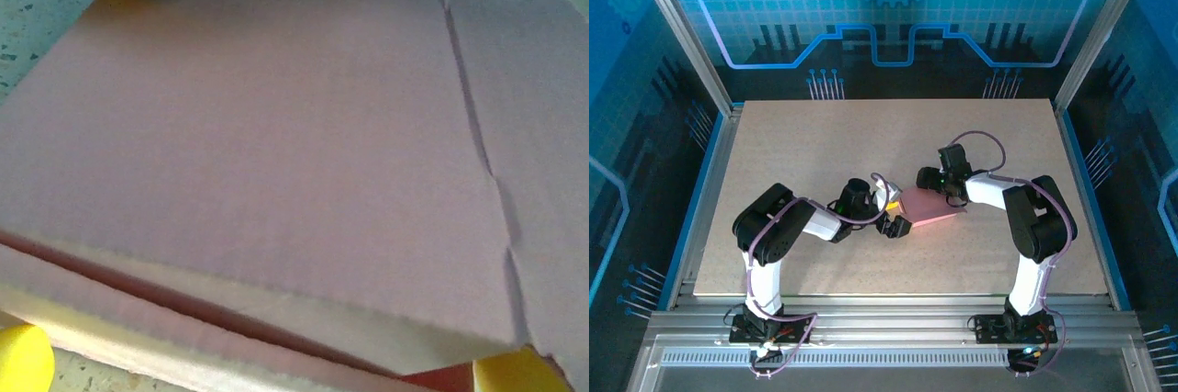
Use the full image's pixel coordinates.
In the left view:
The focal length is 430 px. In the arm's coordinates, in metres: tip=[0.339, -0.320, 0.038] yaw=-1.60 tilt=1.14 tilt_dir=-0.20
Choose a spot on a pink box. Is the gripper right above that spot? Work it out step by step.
Pink box: at (257, 150)
Spot straight below the gripper: (262, 349)
Gap right in the image ≈ -0.013 m
Gap up in the image ≈ 0.029 m
Image right, in the arm's axes = (cos(yaw), sin(yaw)) = (cos(-1.60), sin(-1.60)) = (-0.029, -1.000)
Image up, in the arm's axes = (-sin(yaw), cos(yaw)) = (1.000, -0.029)
Move = gap right × image right + gap up × image up = -0.013 × (-0.029, -1.000) + 0.029 × (1.000, -0.029) = (0.029, 0.012) m
Goal = tip + move = (0.339, -0.320) + (0.029, 0.012) = (0.368, -0.308) m
Length of the move = √(0.029² + 0.012²) = 0.031 m
Lined up (within 0.02 m)? 0.031 ≥ 0.02, so no
